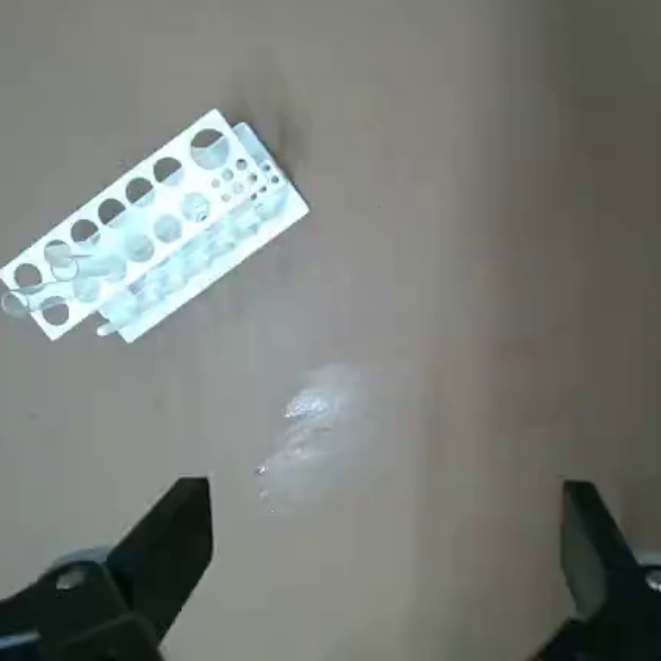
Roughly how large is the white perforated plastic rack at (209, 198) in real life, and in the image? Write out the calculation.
True size: about 23.6 cm
Opposite edges: (39, 323), (269, 154)
Size in the image = sqrt((269 - 39)^2 + (323 - 154)^2) = 285 px
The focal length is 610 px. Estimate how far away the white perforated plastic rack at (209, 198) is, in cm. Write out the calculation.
Distance = focal length * true size / size in the image = 610 * 23.6 / 285 = 50.5 cm
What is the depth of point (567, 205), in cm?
57.3
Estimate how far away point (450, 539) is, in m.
0.63
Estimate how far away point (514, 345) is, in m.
0.60
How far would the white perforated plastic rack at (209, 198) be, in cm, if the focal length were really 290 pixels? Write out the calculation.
Distance = focal length * true size / size in the image = 290 * 23.6 / 285 = 24.0 cm
